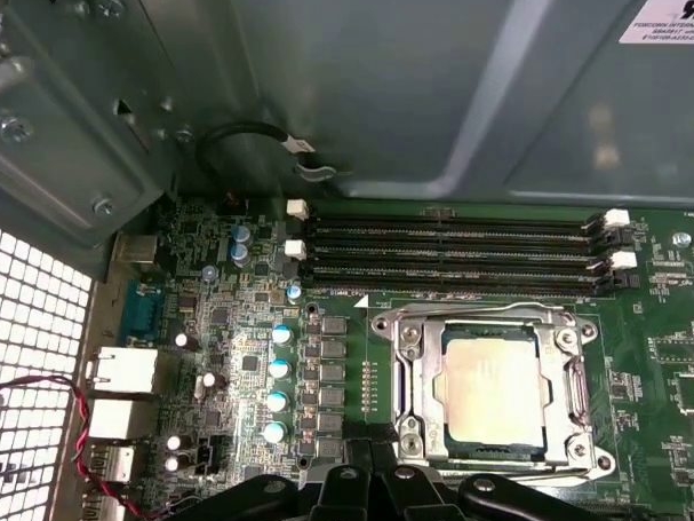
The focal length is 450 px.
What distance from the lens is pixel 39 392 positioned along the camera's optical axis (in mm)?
146

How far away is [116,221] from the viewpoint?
6.49 inches

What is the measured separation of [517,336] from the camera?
20.2 centimetres

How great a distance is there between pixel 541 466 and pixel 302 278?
0.417 feet

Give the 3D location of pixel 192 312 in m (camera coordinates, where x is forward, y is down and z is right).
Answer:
(0.209, 0.024, -0.072)

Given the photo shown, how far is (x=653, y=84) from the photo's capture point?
0.485 feet

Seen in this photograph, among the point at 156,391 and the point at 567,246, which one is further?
the point at 567,246

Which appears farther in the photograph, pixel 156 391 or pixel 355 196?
pixel 355 196

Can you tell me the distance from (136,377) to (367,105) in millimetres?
135

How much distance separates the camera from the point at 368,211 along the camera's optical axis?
0.225 metres

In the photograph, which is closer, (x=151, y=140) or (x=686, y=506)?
(x=151, y=140)

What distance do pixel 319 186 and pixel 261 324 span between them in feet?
0.235

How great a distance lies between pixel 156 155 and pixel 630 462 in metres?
0.228

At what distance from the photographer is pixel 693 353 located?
0.204 meters

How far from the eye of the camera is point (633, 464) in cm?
18.9

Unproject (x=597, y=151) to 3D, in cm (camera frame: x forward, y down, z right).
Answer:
(18.6, -4.4, 10.3)

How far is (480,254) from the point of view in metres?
0.217

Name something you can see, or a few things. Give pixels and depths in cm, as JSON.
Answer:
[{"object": "green motherboard", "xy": [237, 330], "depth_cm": 20.6}]
